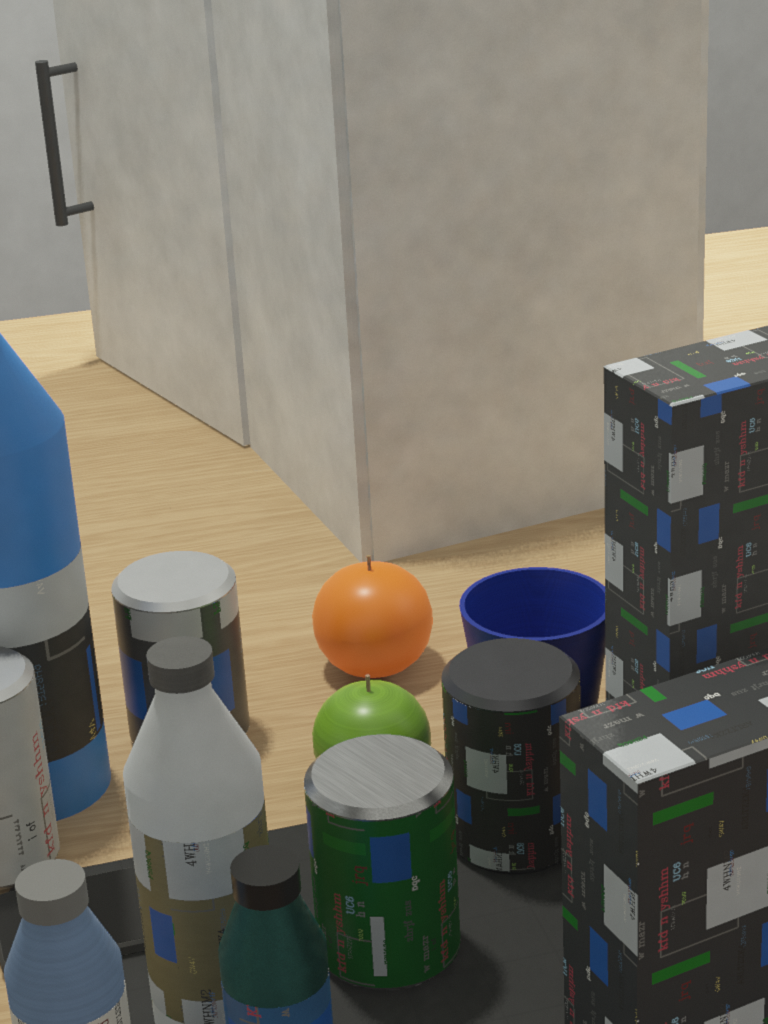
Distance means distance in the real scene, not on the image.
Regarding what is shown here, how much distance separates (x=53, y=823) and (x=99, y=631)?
269 mm

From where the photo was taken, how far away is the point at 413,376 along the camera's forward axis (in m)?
1.412

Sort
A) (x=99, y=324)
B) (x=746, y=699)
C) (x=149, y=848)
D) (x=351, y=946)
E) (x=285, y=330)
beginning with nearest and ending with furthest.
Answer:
1. (x=746, y=699)
2. (x=149, y=848)
3. (x=351, y=946)
4. (x=285, y=330)
5. (x=99, y=324)

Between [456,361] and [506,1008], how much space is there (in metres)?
0.536

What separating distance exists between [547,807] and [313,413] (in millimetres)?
475

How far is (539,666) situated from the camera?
3.595 ft

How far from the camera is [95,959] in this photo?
88.5cm

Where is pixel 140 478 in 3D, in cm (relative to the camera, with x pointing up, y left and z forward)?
(2.6, 19.1, 161.1)

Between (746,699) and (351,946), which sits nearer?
(746,699)

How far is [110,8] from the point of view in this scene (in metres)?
1.624

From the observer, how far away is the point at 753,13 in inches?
154.65

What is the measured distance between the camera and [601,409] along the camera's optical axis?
4.873 feet

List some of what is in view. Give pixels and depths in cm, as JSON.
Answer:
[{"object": "can", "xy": [384, 860], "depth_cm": 99.2}]

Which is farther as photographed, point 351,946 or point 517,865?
point 517,865

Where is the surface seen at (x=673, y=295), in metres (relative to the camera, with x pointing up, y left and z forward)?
(0.155, -0.208, 1.472)

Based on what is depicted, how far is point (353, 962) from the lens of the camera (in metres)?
1.024

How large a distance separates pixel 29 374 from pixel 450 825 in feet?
1.104

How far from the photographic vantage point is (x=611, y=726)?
85.2 cm
